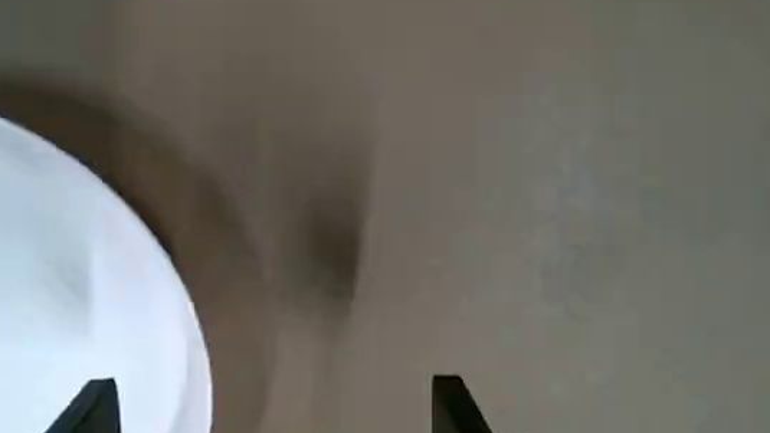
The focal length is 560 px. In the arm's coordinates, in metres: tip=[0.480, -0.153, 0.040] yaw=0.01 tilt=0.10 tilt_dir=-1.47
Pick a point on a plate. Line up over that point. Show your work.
Plate: pixel (10, 284)
Where the gripper would land: (286, 321)
Error right in the image: about -0.094 m
Error up in the image: about 0.014 m
Image right, in the arm's axes = (cos(yaw), sin(yaw)) = (cos(0.01), sin(0.01)) = (1.000, 0.010)
Image up, in the arm's axes = (-sin(yaw), cos(yaw)) = (-0.010, 1.000)
Move = error right * image right + error up * image up = -0.094 * (1.000, 0.010) + 0.014 * (-0.010, 1.000) = (-0.094, 0.013) m
New position = tip + move = (0.480, -0.153) + (-0.094, 0.013) = (0.386, -0.140) m
Distance to move = sqrt((-0.094)^2 + 0.013^2) = 0.095 m
Lined up to begin with (within 0.02 m)? 0.095 >= 0.02, so no
